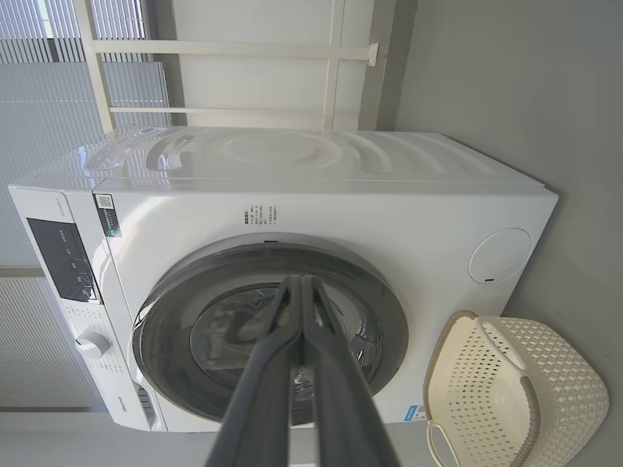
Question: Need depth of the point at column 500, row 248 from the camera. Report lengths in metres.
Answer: 0.529m

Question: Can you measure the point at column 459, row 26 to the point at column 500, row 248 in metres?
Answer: 0.574m

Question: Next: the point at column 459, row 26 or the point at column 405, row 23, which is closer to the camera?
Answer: the point at column 459, row 26

